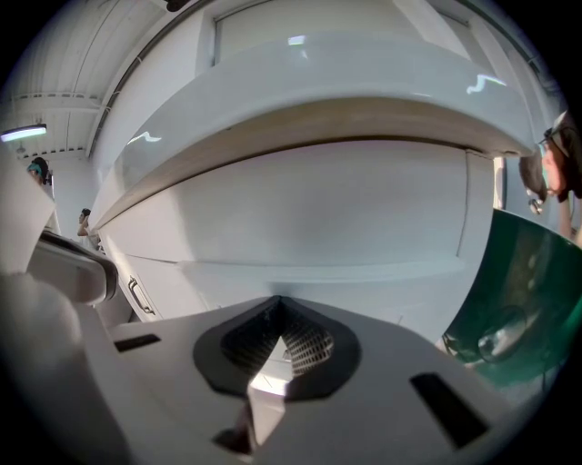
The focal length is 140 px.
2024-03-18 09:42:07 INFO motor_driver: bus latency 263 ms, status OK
**How far is the spot at column 319, row 213 located from the surface at column 245, row 252?**
0.070 m

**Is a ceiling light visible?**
Yes, there is a lit ceiling light at the left.

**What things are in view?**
White furniture, a green object, a metal handle, a ceiling light, people, gripper parts

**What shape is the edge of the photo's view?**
Rounded, like a fisheye view

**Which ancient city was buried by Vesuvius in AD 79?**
Pompeii was buried by the eruption of Vesuvius in AD 79.

**Quick one: the spot at column 319, row 213 or the surface at column 160, row 245, which is farther out from the camera?**
the surface at column 160, row 245

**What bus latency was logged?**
263 ms

